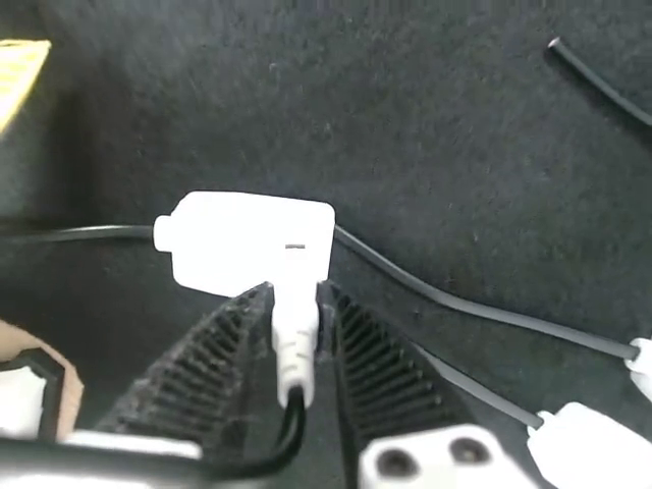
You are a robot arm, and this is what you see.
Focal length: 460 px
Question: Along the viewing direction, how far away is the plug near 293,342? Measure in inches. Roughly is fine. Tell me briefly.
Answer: The plug near 293,342 lies at roughly 5 in from the camera.

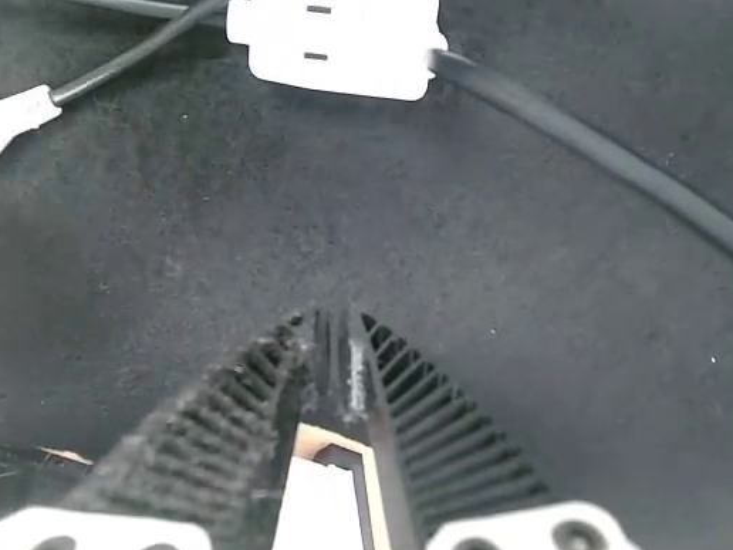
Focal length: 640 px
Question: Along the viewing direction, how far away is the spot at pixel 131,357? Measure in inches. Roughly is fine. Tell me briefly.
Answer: The spot at pixel 131,357 lies at roughly 9 in from the camera.

